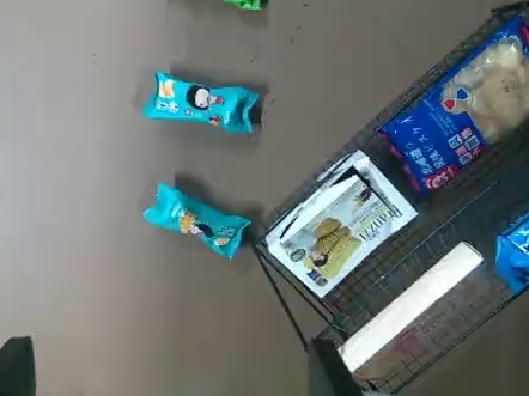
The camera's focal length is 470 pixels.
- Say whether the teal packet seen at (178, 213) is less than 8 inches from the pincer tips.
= no
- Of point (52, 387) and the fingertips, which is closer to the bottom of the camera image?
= point (52, 387)
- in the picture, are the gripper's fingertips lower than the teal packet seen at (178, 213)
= yes
